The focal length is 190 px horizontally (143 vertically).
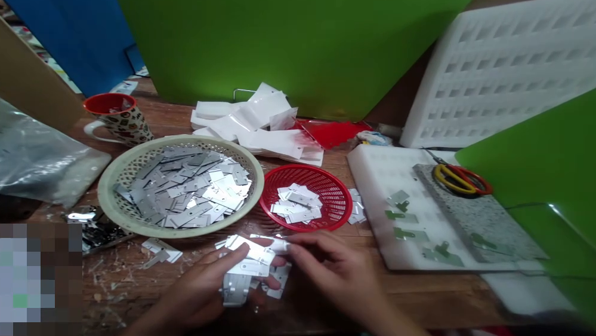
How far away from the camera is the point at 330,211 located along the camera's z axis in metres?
0.394

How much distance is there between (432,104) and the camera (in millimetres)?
508

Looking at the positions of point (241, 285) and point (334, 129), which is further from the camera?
point (334, 129)

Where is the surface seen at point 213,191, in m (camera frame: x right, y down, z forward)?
(-0.137, 0.052, 0.287)

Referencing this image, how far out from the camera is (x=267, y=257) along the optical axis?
23.8 centimetres

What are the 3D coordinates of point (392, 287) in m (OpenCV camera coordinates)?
(0.156, 0.266, 0.332)

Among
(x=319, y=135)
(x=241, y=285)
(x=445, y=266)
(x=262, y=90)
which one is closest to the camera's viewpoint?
(x=241, y=285)

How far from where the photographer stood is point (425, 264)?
12.26 inches

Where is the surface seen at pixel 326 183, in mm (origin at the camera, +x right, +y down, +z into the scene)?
(56, 44, 399)

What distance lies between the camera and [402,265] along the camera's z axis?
0.326 meters

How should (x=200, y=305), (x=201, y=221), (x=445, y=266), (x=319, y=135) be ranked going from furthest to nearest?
(x=319, y=135), (x=445, y=266), (x=201, y=221), (x=200, y=305)

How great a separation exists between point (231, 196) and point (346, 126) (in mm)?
490

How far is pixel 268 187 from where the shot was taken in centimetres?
37.0

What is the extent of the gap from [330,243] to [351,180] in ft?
0.966

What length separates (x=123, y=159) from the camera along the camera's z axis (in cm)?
24.9

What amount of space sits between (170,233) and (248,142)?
0.272m

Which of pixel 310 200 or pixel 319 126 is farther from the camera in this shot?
pixel 319 126

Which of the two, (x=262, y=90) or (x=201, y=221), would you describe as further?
(x=262, y=90)

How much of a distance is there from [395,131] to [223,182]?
22.06 inches

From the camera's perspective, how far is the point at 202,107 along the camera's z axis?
451 millimetres

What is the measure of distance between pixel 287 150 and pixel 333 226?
227mm

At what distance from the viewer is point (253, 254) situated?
0.774ft

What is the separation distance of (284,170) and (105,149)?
403mm
